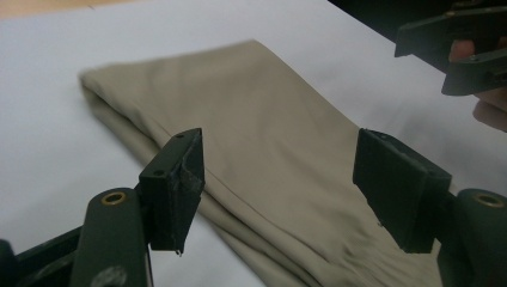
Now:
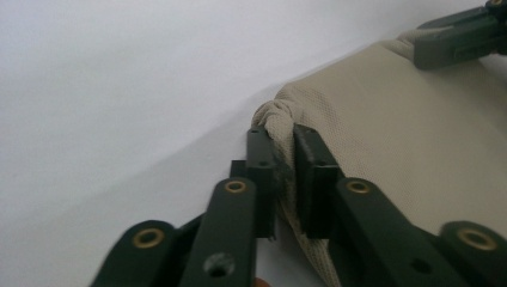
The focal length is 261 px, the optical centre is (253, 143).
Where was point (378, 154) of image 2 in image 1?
[266, 170]
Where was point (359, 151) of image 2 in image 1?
[251, 168]
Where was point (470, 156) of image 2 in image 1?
[340, 166]
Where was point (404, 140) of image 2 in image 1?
[288, 159]
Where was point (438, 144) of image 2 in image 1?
[314, 159]
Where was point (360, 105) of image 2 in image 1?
[254, 138]
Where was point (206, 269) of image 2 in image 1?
on the gripper
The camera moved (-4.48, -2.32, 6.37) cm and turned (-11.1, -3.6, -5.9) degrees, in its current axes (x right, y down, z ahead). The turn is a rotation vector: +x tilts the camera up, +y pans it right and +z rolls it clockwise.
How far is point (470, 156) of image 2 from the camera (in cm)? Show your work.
Same point in image 1: (340, 166)
Lens distortion: small
Corrected for the turn = (340, 166) rotated by (11.1, 3.6, 5.9) degrees = (358, 125)
Shift in x = 358 − 470 = -112 px
Pixels from centre = 358 − 253 = 105 px
Depth = (focal length × move right − pixels from centre × move ahead) / shift = (261 × (-4.48) − 105 × 6.37) / (-112) = (-1169.28 − 668.85) / (-112) = -1838.13 / (-112) = 16.4 cm
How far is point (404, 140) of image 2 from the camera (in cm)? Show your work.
Same point in image 1: (288, 159)
Lens distortion: small
Corrected for the turn = (288, 159) rotated by (11.1, 3.6, 5.9) degrees = (306, 113)
Shift in x = 306 − 404 = -98 px
Pixels from centre = 306 − 253 = 53 px
Depth = (focal length × move right − pixels from centre × move ahead) / shift = (261 × (-4.48) − 53 × 6.37) / (-98) = (-1169.28 − 337.61) / (-98) = -1506.89 / (-98) = 15.4 cm
